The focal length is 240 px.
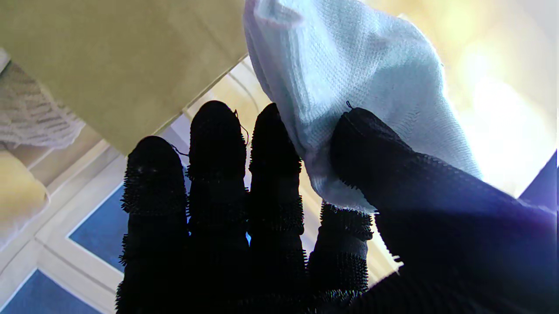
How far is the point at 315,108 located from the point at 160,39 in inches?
7.54

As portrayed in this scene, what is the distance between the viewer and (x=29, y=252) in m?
0.382

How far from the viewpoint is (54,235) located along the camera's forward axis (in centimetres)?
38.8

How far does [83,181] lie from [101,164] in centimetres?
4.0

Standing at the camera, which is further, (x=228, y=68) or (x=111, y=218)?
(x=111, y=218)

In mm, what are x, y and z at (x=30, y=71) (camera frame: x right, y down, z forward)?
(-197, -71, 189)

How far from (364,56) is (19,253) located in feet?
1.863

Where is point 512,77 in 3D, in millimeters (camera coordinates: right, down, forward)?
(673, -234, 667)

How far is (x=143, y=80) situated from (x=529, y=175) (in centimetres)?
104.3

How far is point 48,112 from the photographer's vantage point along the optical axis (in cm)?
40.0

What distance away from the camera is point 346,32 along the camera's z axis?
0.092 m

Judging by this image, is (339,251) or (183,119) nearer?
(339,251)

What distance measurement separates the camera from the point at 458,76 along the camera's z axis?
2.005ft

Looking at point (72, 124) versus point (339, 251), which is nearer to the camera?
point (339, 251)

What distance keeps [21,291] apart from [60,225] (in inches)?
5.06

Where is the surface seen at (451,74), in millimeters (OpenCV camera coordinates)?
(448, -218, 603)

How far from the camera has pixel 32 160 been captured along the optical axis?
1.265ft

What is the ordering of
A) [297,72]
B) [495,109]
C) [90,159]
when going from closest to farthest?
[297,72]
[90,159]
[495,109]

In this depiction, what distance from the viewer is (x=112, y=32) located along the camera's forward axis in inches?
7.89

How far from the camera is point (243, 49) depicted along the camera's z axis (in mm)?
240

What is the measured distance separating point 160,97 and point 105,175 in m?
0.269

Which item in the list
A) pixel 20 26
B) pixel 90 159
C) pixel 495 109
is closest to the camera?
pixel 20 26

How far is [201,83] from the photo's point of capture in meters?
0.232
